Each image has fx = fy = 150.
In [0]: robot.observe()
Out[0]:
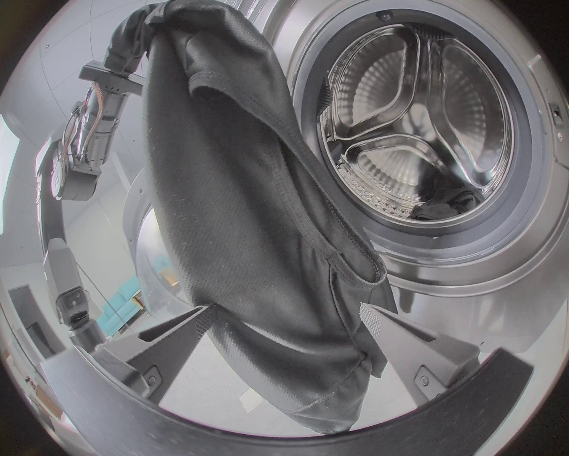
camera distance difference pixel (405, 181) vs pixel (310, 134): 178 millimeters
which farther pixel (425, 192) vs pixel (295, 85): pixel (425, 192)
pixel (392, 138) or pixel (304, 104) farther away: pixel (392, 138)
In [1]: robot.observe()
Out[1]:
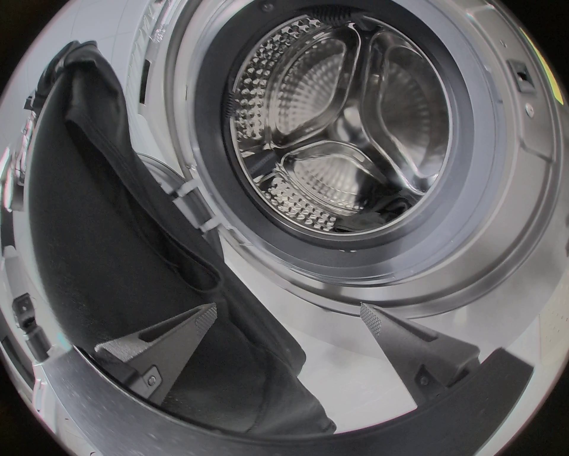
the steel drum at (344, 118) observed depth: 295 millimeters
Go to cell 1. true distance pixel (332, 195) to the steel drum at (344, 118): 236 millimeters
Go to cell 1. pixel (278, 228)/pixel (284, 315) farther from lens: pixel (284, 315)
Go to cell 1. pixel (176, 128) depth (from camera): 200 millimeters
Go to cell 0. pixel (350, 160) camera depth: 470 millimeters
